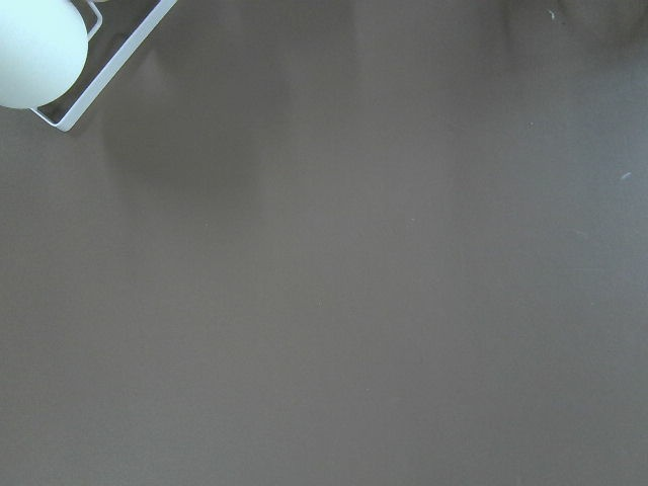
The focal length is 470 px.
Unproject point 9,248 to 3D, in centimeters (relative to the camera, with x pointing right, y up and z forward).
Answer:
(-22.7, -0.2, 33.8)

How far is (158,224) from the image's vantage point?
0.340 m

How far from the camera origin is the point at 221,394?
13.20 inches

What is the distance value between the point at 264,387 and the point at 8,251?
20.9 centimetres

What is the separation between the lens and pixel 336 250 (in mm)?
341

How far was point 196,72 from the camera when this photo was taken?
346 mm

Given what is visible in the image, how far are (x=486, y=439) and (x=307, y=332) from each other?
0.490 ft

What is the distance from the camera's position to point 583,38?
0.354 m

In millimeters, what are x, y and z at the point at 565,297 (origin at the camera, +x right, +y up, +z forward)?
(175, -37, 343)

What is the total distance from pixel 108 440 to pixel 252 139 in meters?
0.239

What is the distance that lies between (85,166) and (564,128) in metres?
0.353

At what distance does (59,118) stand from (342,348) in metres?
0.259

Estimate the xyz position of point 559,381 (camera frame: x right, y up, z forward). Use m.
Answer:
(0.170, -0.098, 0.340)

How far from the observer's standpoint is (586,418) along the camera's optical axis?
0.339m

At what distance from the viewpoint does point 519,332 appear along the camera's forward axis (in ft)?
1.118

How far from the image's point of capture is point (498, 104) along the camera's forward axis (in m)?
0.349

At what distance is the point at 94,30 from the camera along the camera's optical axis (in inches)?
13.22

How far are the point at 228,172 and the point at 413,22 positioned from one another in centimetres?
17.7
